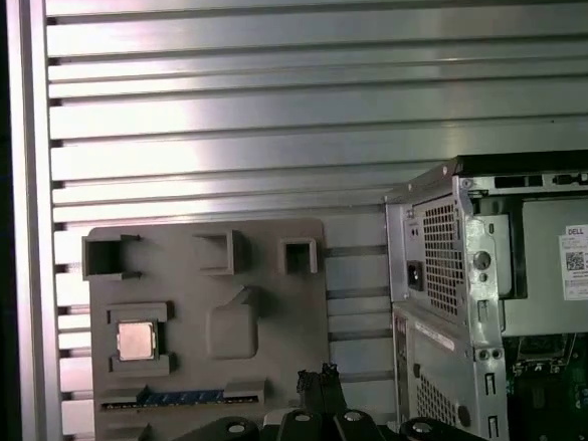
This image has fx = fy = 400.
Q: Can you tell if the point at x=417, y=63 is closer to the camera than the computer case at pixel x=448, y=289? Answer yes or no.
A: No
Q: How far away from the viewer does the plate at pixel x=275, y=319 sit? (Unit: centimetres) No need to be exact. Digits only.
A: 37
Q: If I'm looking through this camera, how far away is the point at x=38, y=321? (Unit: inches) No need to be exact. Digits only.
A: 15
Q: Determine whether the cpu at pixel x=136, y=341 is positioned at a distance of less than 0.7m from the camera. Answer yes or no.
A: Yes
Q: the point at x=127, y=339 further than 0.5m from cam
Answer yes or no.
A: No
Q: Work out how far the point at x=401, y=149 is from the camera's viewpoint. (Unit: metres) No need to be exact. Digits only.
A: 0.39
